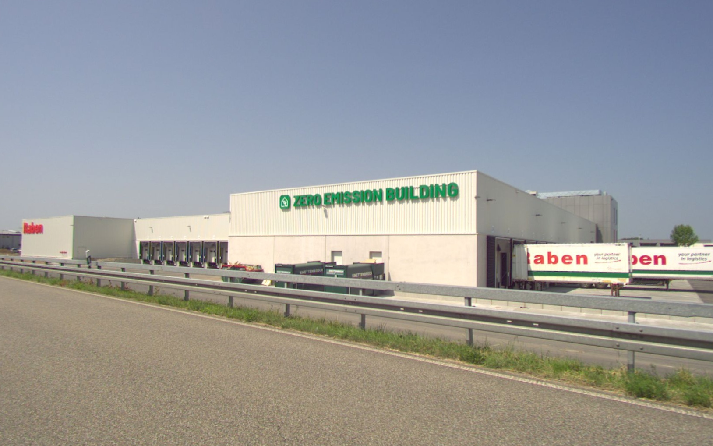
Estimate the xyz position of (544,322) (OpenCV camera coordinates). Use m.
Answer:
(9.17, 4.72, 21.85)

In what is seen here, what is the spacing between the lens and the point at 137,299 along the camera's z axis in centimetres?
1129

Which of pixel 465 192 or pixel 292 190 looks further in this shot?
pixel 292 190

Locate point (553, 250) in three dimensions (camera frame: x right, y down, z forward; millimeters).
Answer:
(14094, 1932, 32086)

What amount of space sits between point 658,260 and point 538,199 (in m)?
12.0

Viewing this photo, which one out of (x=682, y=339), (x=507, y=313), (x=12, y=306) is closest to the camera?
(x=12, y=306)

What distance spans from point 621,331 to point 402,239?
15605 mm

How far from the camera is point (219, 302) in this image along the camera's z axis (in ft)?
88.4

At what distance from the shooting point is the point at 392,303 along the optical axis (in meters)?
28.3

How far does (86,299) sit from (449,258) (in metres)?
22.9

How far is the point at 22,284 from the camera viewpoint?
1581 cm

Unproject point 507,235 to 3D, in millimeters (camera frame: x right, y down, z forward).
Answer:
(11780, 982, 34871)

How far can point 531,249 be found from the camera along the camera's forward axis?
33.0 meters

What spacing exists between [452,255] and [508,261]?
19.2 ft

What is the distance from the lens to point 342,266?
1113 inches

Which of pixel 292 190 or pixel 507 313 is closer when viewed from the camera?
pixel 507 313

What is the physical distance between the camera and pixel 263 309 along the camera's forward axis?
24.4 metres

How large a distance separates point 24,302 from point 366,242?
2483cm

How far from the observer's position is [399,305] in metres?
27.9

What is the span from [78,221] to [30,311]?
259ft

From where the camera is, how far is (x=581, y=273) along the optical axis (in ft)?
102

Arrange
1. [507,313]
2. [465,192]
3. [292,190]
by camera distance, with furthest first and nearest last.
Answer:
[292,190], [465,192], [507,313]

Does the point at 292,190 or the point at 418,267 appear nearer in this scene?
the point at 418,267
